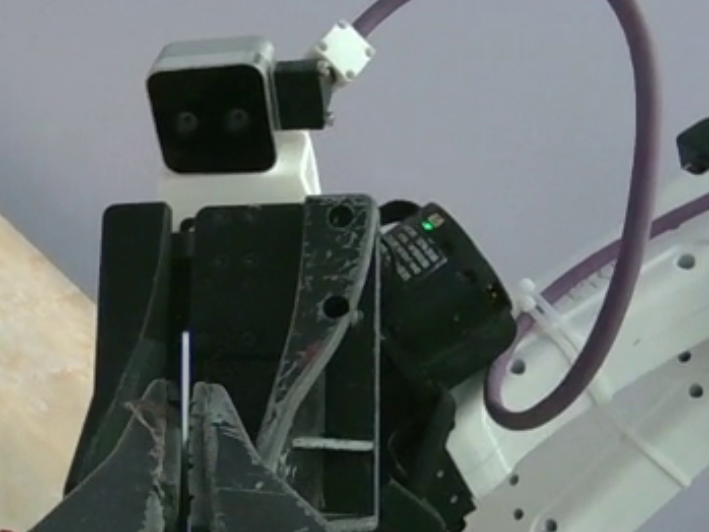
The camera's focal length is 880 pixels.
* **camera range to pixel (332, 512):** 254 mm
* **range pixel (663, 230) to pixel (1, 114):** 674 mm
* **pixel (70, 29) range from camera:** 843 mm
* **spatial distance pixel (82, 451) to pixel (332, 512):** 77 mm
